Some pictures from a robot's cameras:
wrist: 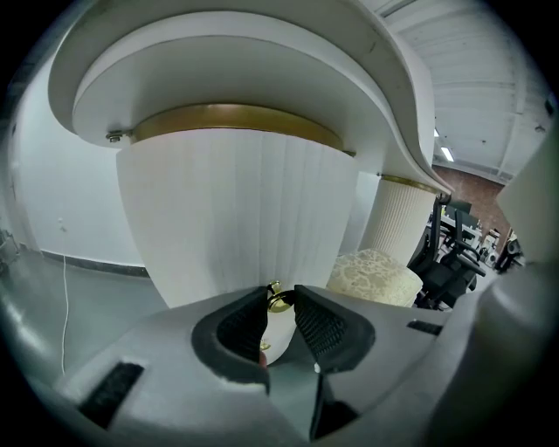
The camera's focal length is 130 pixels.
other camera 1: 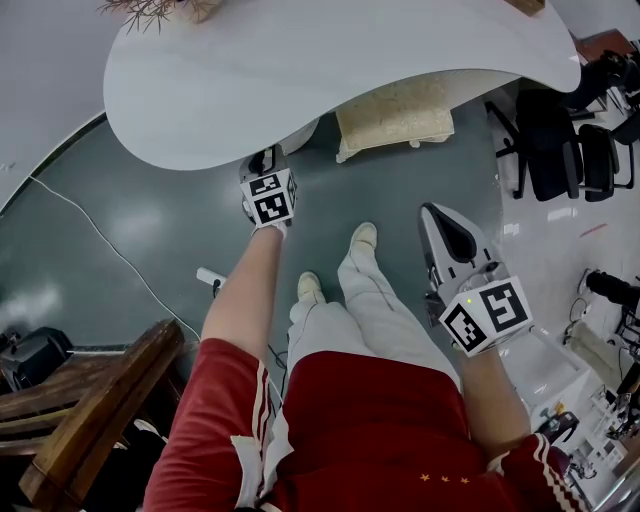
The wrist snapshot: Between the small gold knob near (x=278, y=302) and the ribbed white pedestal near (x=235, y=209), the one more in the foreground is the ribbed white pedestal.
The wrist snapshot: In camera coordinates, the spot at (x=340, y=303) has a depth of seven centimetres.
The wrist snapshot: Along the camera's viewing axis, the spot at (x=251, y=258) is nine centimetres out.
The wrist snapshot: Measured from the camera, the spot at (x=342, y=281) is thirty-three centimetres away.
